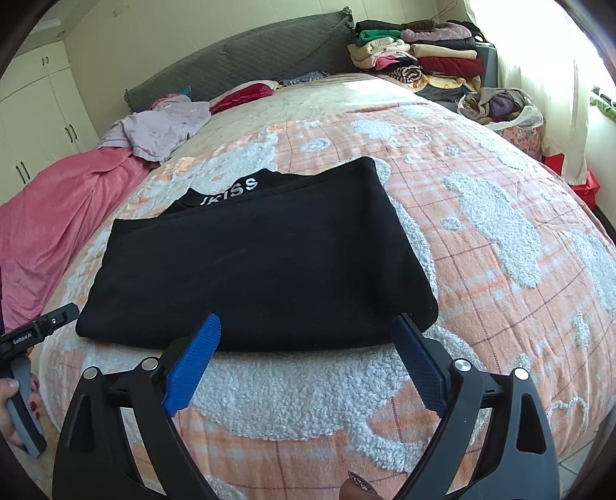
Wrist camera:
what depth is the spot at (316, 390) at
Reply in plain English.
The distance between the lens and the spot at (316, 390) is 138 mm.
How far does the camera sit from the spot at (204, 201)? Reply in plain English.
From the lens, the spot at (204, 201) is about 332 mm away.
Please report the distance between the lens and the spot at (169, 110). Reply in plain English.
The spot at (169, 110) is at a depth of 1087 mm.
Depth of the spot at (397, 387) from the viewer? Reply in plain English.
The z-distance from the camera to the spot at (397, 387) is 127 mm.
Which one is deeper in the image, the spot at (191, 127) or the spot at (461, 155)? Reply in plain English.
Of the spot at (461, 155) and the spot at (191, 127), the one sitting further away is the spot at (191, 127).
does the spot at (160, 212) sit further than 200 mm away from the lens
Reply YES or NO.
YES
